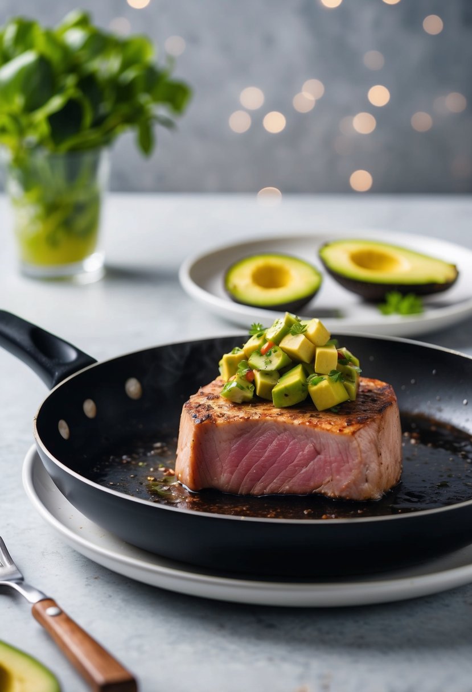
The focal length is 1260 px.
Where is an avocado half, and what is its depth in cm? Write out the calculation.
Location: (385, 268)
Opposite edges: (320, 259), (456, 278)
Size in the image = sqrt((456 - 320)^2 + (278 - 259)^2) = 137 px
Physical size: about 9.9 cm
Distance = focal length * physical size / size in the image = 1260 * 9.9 / 137 = 91.1 cm
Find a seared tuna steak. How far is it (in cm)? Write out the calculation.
Location: (292, 445)
Opposite edges: (178, 445), (400, 445)
Size in the image = 400 - 178 = 222 px
Physical size: about 11.2 cm
Distance = focal length * physical size / size in the image = 1260 * 11.2 / 222 = 63.6 cm
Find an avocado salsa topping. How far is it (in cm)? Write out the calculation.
Location: (291, 366)
Opposite edges: (218, 363), (360, 369)
Size in the image = sqrt((360 - 218)^2 + (369 - 363)^2) = 142 px
Physical size: about 7.3 cm
Distance = focal length * physical size / size in the image = 1260 * 7.3 / 142 = 64.8 cm
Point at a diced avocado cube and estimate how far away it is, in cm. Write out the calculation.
Location: (326, 391)
Opposite edges: (308, 385), (347, 399)
Size in the image = sqrt((347 - 308)^2 + (399 - 385)^2) = 41 px
Physical size: about 2.1 cm
Distance = focal length * physical size / size in the image = 1260 * 2.1 / 41 = 64.5 cm
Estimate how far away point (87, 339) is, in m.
0.890
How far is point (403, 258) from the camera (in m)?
0.927
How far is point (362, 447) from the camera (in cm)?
62.5
